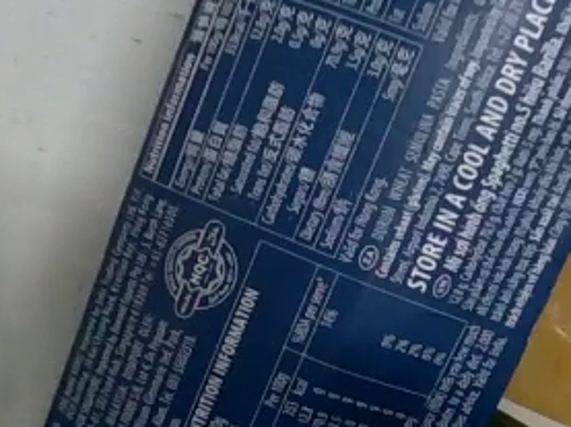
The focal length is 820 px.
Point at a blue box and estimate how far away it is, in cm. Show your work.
Pixel: (304, 353)
Endpoints: (124, 196), (503, 382)
Apparent size = sqrt((503 - 124)^2 + (382 - 196)^2) = 422 px
Real size ≈ 6.3 cm
Depth = focal length * real size / apparent size = 820 * 6.3 / 422 = 12.2 cm
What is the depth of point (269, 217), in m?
0.114
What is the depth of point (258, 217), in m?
0.114
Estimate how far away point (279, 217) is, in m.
0.114
